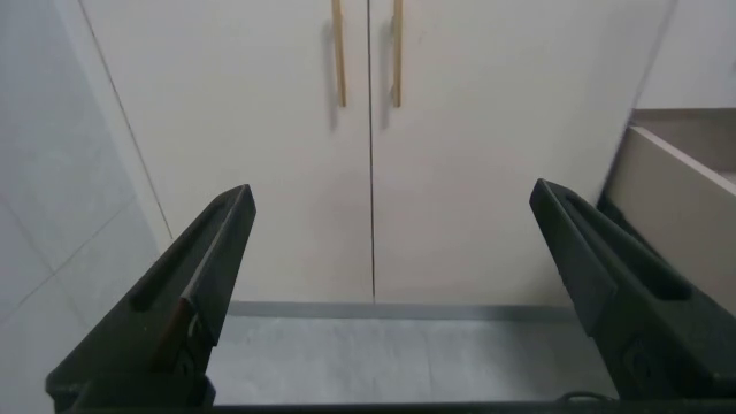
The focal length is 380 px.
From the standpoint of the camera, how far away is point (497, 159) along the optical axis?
628mm

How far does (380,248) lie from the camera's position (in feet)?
2.484

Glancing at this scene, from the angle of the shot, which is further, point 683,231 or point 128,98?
point 128,98

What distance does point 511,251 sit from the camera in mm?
746

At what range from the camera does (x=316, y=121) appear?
60.2cm

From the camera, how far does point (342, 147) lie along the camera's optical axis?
24.70 inches

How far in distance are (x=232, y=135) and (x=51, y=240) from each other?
302 millimetres

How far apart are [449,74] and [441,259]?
37.4 cm

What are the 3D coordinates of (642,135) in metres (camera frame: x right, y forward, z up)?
(0.427, 0.571, 0.119)

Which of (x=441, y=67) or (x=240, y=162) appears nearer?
(x=441, y=67)

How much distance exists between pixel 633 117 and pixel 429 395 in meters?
0.649

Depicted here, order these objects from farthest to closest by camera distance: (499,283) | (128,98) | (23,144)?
(499,283) → (128,98) → (23,144)

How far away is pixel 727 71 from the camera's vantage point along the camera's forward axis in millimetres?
542

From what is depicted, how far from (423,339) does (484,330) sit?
153mm

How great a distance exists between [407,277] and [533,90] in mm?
439

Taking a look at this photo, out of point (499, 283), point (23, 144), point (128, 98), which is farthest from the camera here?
point (499, 283)

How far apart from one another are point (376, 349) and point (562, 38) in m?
0.721

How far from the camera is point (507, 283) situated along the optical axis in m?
0.800

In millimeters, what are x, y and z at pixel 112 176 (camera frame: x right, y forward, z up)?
(-442, 634, 60)

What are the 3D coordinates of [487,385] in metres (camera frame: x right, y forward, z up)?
(0.262, 0.811, -0.384)

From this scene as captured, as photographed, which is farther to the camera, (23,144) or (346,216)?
(346,216)

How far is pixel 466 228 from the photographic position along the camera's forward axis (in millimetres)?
716

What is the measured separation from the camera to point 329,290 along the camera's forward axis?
832mm
